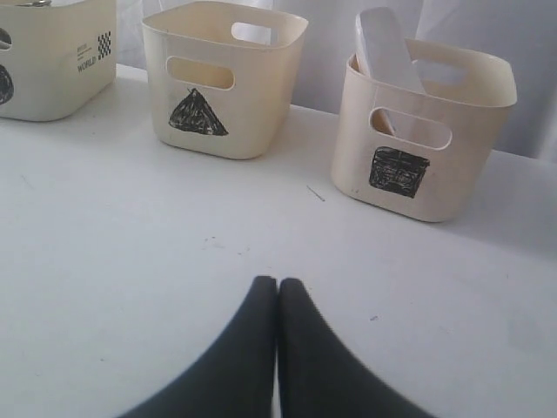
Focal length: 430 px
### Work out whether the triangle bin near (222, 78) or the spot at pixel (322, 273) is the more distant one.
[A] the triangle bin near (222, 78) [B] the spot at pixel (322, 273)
[A]

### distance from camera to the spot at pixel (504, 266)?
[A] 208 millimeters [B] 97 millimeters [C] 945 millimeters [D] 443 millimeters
[D]

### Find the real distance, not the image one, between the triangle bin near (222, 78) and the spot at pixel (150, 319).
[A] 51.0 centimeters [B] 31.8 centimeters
[B]

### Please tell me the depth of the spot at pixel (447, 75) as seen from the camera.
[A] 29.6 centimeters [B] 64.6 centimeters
[B]

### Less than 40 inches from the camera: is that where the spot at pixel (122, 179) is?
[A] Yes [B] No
[A]

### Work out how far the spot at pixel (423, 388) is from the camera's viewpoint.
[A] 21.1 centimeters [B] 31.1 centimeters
[B]

